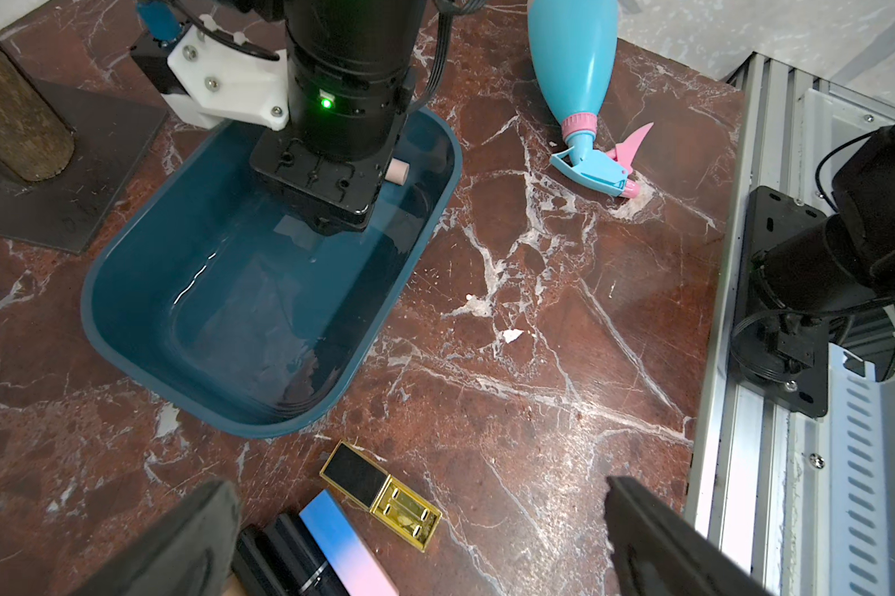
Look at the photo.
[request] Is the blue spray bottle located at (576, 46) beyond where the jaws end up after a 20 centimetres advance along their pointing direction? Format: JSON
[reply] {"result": true}
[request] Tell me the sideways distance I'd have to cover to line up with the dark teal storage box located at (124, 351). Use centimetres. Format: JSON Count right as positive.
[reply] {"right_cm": -16.3}
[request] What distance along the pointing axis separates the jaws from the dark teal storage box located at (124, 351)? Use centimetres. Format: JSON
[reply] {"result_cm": 11.0}
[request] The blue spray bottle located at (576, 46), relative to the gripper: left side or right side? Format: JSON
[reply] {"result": "right"}
